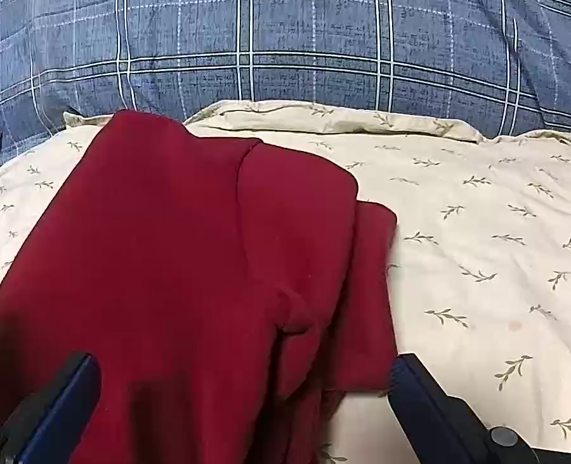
- Find the distance between pixel (526, 166) and the camera. Report lengths in meters.
- approximately 0.342 meters
- How far into the scene is pixel (229, 117), counting from the camera, in meters?
- approximately 0.412 meters
- Quick sanity check: pixel (155, 60) more than 0.29 meters out from the camera? (yes/no)
- yes
- How far is pixel (228, 56) from me, looking through this camera, in meters?
- approximately 0.403 meters
- Pixel (526, 166) is how far from pixel (155, 60), in meters?
- approximately 0.426 meters
